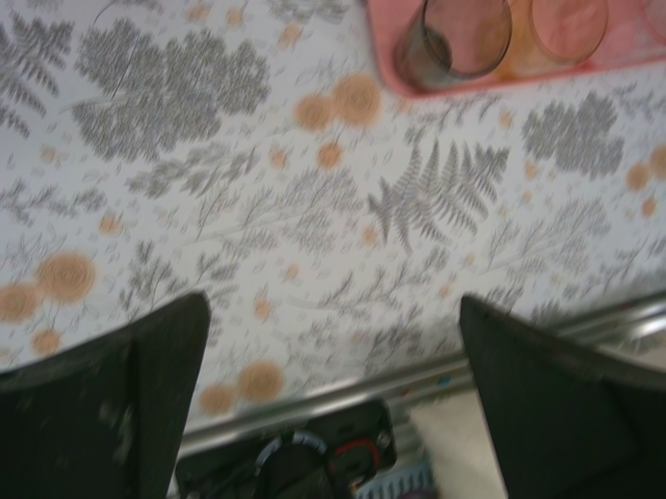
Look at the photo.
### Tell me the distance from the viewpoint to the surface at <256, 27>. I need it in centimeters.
33.5 centimeters

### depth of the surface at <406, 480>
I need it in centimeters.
41.0 centimeters

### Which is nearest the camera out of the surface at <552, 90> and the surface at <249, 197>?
the surface at <249, 197>

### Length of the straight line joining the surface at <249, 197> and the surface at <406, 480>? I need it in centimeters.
32.2 centimeters

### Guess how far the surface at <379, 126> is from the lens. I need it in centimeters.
36.9 centimeters

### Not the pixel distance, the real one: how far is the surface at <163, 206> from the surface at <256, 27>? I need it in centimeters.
16.7 centimeters

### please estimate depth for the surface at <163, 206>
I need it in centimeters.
33.2 centimeters

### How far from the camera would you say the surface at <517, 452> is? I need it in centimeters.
10.6 centimeters

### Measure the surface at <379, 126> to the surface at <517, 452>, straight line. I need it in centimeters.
31.1 centimeters

